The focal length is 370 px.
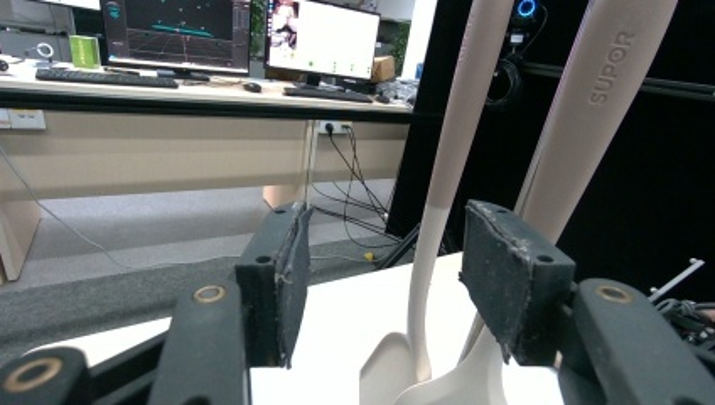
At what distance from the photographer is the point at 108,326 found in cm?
126.2

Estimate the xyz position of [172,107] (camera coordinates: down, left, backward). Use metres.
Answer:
(-0.255, 0.490, -0.969)

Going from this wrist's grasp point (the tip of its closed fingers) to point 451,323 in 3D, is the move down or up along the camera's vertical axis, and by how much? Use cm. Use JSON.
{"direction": "down", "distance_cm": 16.7}

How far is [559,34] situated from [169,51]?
5.279 ft

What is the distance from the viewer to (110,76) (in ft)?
4.645

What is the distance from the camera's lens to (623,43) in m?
0.122

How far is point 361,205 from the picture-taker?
2249 mm

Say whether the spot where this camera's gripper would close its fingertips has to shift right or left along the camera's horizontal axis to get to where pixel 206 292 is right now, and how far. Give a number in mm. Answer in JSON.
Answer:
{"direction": "left", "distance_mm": 38}

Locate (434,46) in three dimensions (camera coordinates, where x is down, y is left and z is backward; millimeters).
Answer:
(-596, -293, -1390)

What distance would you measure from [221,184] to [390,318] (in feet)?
4.390

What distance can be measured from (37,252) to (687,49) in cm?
243.2

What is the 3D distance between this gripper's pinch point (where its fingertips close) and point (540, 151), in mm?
80

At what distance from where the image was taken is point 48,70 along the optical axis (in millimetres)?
1323

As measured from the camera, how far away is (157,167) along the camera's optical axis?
4.865ft

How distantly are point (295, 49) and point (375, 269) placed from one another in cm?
118.3

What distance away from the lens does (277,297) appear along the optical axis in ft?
0.241

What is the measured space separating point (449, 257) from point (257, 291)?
69.1cm

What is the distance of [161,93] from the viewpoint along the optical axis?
100.0cm

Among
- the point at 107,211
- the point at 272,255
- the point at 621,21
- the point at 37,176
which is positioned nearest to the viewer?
the point at 272,255

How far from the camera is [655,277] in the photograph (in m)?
1.085

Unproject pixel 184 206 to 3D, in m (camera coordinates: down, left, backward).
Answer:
(0.021, 1.020, -2.158)

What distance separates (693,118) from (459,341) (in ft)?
3.291

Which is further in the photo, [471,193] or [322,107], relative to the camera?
[471,193]

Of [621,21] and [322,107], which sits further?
[322,107]

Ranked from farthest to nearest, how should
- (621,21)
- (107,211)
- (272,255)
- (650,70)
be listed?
(107,211) → (650,70) → (621,21) → (272,255)

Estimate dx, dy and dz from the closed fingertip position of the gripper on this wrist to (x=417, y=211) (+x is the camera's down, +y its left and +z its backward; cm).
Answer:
(3.4, -27.9, -165.1)
